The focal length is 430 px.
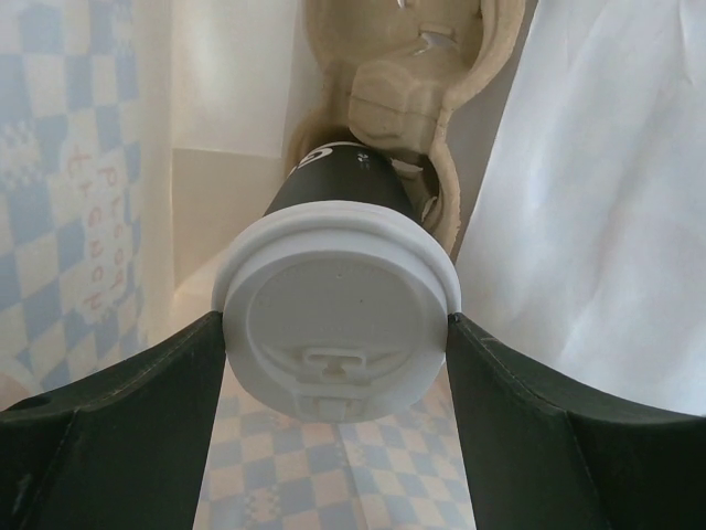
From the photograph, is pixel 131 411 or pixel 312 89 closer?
pixel 131 411

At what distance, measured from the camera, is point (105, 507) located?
0.244 ft

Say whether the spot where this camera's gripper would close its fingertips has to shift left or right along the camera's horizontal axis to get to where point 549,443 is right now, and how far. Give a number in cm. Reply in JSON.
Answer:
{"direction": "right", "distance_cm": 3.8}

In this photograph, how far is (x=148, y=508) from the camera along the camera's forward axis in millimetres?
89

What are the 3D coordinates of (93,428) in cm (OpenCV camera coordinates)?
(-4.3, 2.6, 7.0)

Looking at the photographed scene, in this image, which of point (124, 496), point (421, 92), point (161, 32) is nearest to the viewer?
point (124, 496)

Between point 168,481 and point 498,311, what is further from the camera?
point 498,311

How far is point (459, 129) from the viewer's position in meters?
0.236

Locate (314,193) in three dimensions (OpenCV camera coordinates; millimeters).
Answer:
(-15, -27, 155)

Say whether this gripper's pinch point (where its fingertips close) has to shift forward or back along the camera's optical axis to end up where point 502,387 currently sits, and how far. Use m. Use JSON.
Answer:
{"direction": "back", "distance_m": 0.057}

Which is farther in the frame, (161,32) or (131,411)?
(161,32)

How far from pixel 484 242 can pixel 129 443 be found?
0.222m

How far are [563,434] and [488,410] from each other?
0.037 m

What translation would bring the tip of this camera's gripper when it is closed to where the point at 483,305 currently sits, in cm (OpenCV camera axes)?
(9.0, 0.4, 13.4)

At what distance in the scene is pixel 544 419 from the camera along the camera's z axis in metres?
0.072

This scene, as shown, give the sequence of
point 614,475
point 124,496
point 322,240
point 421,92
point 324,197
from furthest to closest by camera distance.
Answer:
point 421,92 → point 324,197 → point 322,240 → point 124,496 → point 614,475

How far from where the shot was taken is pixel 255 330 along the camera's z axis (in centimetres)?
13.4

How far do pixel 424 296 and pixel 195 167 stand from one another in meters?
0.186

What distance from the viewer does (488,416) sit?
0.102 metres

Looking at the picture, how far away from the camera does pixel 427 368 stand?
13.9cm

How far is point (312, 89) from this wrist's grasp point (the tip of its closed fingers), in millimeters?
140

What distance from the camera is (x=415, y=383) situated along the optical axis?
0.141 metres

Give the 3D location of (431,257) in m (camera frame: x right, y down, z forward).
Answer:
(0.023, -0.004, 0.129)

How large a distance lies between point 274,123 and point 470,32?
113mm

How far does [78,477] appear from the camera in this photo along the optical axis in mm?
67

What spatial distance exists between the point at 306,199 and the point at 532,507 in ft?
0.366

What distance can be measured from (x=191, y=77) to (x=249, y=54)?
34 mm
